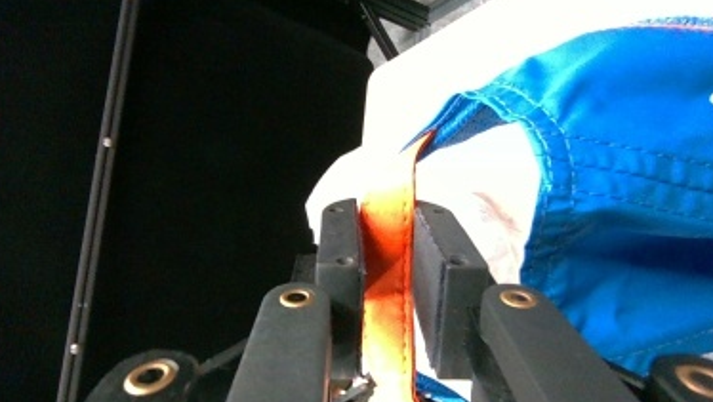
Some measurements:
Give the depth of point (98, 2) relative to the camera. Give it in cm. ~109.6 centimeters.
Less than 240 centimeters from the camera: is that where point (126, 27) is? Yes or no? Yes.
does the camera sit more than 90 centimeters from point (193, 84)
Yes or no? Yes.
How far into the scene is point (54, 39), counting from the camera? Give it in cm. ~104.3 centimeters.
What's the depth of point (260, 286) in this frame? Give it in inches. ~50.2 inches.
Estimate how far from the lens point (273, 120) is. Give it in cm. ~134.8 centimeters.
